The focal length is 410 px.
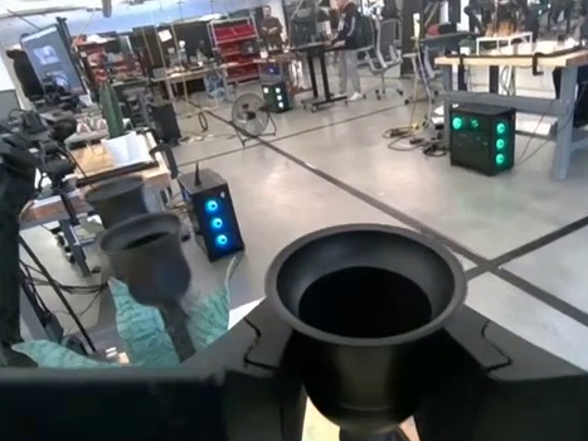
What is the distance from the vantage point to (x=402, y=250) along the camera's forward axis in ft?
0.297

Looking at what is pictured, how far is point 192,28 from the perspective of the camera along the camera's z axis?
16.489ft

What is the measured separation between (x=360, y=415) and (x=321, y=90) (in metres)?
6.069

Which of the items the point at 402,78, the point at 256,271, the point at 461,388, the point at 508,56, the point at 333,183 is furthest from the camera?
the point at 402,78

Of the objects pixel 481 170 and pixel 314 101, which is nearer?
pixel 481 170

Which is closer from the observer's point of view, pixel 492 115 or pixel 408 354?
pixel 408 354

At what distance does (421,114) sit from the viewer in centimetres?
490.3

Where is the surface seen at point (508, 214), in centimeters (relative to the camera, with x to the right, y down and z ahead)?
(137.0, -3.6, 253.4)

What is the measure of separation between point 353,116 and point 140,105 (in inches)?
104.02

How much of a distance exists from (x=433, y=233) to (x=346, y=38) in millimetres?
3660

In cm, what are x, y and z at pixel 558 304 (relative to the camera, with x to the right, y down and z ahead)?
(118.5, 37.5, 175.9)

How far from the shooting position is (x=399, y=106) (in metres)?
5.465

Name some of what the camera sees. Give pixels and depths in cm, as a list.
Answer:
- cup (359, 416): 8.0 cm

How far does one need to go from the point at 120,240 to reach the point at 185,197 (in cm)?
247.7

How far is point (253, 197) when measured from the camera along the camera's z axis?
3.570 m

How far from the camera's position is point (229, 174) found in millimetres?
4253

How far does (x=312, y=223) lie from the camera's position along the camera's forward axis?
2.925 m

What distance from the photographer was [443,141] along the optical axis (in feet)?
12.870
